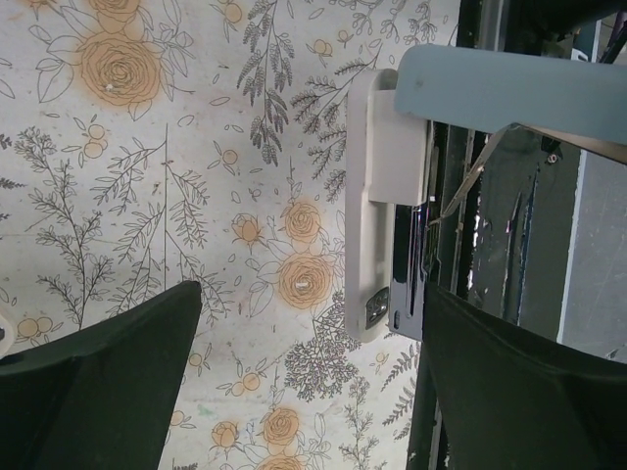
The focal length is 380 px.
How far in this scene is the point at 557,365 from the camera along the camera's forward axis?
0.07 m

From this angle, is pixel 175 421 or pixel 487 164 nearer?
pixel 175 421

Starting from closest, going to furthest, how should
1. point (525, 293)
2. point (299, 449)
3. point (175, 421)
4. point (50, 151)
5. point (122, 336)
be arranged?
point (122, 336) → point (50, 151) → point (175, 421) → point (299, 449) → point (525, 293)

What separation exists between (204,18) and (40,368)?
229 millimetres

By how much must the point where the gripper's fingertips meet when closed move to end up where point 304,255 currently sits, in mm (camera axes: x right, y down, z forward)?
(-4, -8, 119)

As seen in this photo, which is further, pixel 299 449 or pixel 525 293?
pixel 525 293

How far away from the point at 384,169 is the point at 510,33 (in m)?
0.27

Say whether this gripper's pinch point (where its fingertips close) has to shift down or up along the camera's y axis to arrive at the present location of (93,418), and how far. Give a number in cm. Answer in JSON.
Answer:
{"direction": "down", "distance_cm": 1.8}

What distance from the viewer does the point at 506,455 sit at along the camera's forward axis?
0.08m

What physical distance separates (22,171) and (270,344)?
17.8 centimetres

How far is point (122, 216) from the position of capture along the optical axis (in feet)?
0.73

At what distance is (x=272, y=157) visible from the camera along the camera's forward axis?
254mm

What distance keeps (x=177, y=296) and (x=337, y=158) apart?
0.578ft

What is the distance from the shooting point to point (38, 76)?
20.2cm

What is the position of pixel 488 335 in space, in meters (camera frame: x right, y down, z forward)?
(0.041, 0.023, 0.091)

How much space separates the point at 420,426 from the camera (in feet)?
1.07

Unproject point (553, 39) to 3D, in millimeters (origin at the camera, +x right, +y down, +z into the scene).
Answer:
(202, -171, 321)

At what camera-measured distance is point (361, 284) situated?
0.456 ft

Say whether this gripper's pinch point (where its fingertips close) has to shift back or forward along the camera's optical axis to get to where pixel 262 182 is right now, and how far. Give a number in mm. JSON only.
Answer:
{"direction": "forward", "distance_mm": 104}

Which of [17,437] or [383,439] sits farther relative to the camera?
[383,439]

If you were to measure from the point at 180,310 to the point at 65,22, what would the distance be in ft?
0.61

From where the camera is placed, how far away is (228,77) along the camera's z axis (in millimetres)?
239

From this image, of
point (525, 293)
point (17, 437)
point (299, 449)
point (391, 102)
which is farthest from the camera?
point (525, 293)

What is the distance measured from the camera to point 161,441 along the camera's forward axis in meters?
0.11

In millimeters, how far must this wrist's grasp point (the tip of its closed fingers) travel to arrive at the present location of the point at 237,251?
112

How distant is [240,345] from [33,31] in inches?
8.42

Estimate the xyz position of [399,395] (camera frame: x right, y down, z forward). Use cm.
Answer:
(6.8, 12.6, 31.0)
